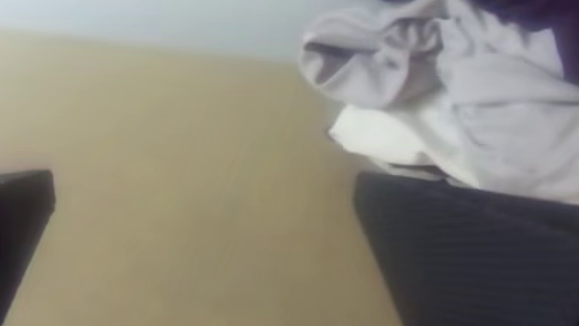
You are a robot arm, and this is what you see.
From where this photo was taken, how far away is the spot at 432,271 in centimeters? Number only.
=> 8.8
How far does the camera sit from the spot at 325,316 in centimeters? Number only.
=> 25.7
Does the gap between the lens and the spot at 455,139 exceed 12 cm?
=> yes
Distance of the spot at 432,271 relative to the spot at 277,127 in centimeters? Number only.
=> 35.0
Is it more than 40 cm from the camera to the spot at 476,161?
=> no
